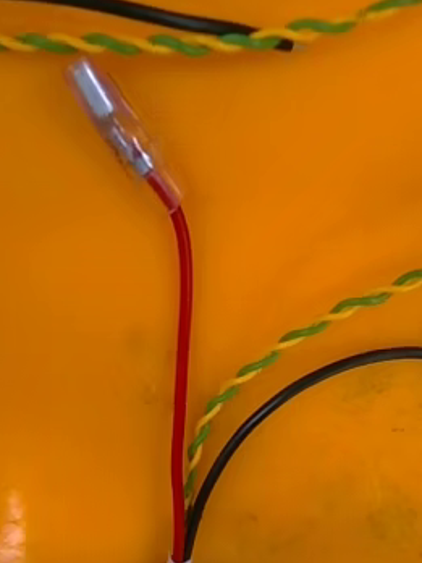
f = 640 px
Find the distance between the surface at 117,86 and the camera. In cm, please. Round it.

Approx. 9 centimeters.

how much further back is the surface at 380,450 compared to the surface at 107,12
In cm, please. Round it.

Approx. 3 centimeters.

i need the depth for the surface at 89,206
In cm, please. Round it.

Approx. 10 centimeters.

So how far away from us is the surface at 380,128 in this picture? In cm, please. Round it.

Approx. 9 centimeters.

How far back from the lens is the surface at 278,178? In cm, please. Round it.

Approx. 10 centimeters.

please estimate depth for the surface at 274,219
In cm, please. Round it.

Approx. 10 centimeters.

